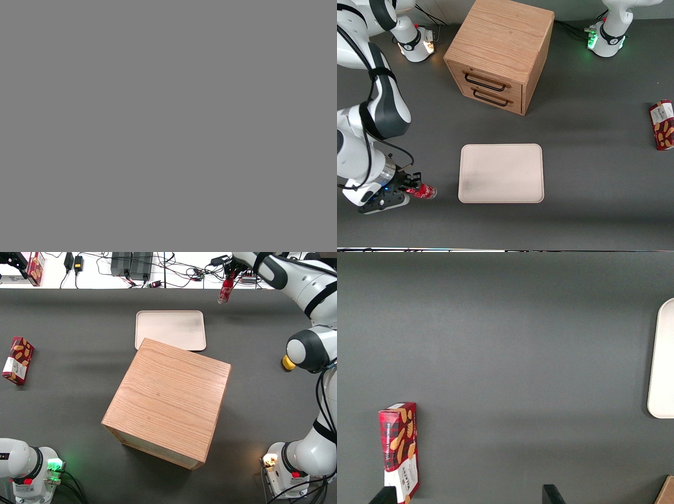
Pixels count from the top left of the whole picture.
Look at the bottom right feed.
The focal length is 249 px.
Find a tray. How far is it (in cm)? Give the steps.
Location: (667, 359)
Endpoints: (667, 300), (667, 418)
Size in pixels = 418 − 300 = 118 px
True size ≈ 25.2 cm
Distance = focal length × true size ÷ size in pixels = 249 × 25.2 ÷ 118 = 53.2 cm
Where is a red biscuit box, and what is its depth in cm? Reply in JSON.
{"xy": [400, 452], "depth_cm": 47.6}
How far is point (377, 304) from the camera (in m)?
0.508
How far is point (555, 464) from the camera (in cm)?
56.8
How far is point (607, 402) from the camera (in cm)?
54.6
